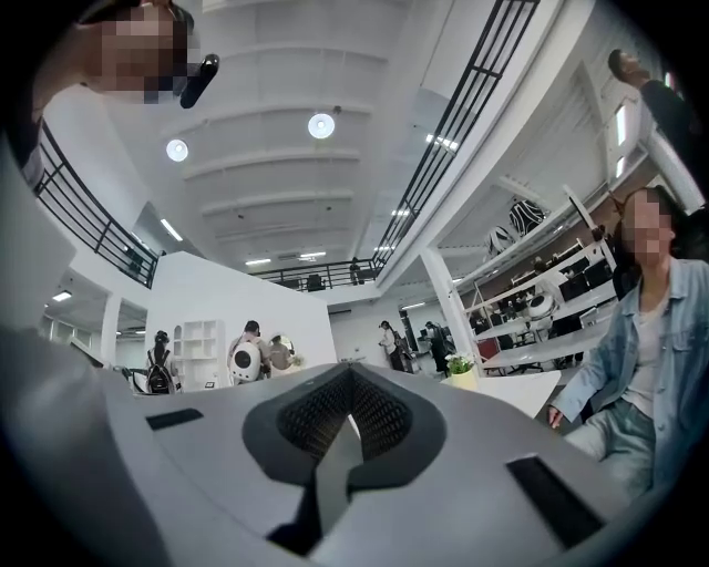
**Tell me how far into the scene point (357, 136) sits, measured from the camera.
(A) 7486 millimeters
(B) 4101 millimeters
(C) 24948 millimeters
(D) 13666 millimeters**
B

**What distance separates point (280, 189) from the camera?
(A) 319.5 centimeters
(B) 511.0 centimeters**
B

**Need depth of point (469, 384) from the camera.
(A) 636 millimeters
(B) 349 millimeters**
A

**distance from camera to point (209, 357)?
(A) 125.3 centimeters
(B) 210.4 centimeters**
B

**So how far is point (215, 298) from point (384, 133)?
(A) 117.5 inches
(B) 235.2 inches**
B

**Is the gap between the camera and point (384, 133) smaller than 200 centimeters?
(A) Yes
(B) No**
B

